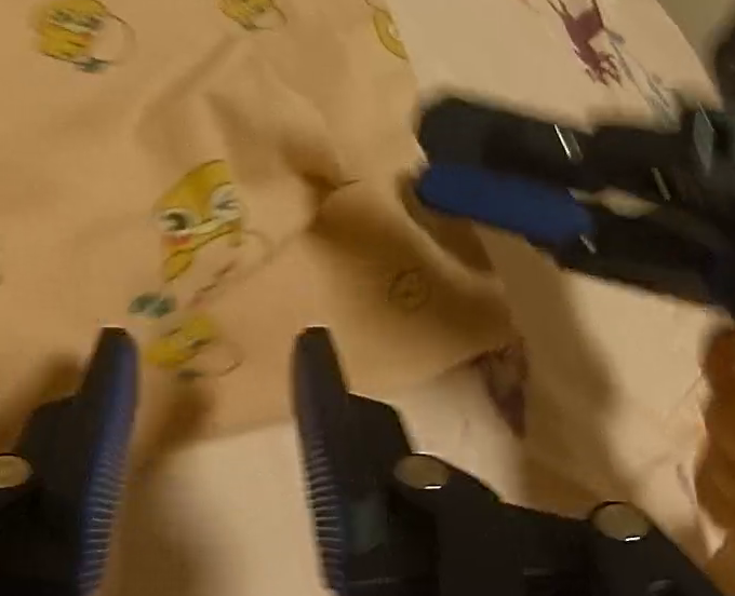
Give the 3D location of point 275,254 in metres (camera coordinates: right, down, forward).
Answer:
(-0.029, -0.014, 0.207)

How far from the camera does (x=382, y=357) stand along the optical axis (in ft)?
0.73

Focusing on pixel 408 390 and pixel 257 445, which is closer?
pixel 257 445

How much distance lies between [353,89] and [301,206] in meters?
0.07

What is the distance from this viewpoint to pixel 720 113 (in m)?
0.14

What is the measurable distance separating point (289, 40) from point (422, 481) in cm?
21.0

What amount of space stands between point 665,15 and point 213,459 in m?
0.85

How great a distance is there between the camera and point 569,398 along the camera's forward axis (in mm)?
297

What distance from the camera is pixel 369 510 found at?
0.08 m

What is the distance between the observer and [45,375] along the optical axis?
146mm

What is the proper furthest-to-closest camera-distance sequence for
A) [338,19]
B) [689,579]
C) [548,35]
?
[548,35] > [338,19] > [689,579]

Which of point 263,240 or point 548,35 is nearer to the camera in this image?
point 263,240

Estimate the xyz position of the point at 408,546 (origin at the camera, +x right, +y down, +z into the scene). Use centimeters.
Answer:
(0.6, 3.1, 8.0)

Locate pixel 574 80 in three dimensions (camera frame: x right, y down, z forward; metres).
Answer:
(0.159, -0.153, 0.461)

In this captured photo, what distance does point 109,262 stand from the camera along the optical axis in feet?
0.55

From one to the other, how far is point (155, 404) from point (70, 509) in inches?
3.88

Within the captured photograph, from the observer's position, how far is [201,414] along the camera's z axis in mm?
181

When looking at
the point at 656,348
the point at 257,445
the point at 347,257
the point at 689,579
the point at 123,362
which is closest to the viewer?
the point at 689,579

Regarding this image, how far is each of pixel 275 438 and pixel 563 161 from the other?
11.4 cm

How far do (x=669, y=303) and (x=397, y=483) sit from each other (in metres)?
0.38

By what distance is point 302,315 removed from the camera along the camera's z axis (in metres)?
0.21

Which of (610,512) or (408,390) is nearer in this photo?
(610,512)

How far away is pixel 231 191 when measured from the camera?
0.20 meters
